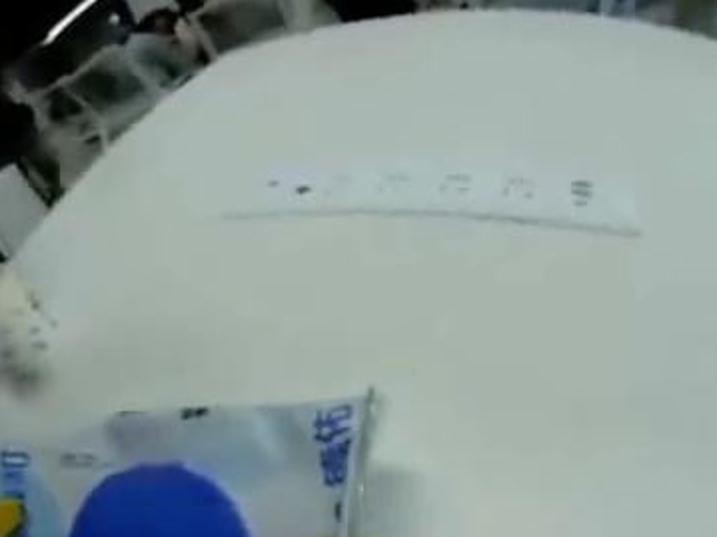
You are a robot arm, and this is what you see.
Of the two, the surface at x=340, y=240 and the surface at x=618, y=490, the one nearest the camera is the surface at x=618, y=490.
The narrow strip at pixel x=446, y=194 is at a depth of 275 millimeters.
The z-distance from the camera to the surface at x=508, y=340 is 187 millimeters.
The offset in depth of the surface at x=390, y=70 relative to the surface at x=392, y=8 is -1803 millimeters.
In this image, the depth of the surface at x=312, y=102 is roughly 458 millimeters.
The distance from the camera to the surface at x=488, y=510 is 136 millimeters.
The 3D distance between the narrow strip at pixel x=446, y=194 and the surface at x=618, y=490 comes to 203 millimeters.
